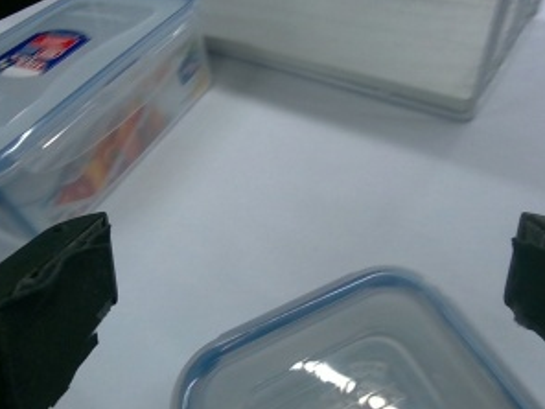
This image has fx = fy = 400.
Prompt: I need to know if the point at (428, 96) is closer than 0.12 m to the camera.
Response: nope

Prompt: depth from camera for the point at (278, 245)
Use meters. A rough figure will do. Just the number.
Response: 0.21

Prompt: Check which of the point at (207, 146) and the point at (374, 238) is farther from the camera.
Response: point at (207, 146)

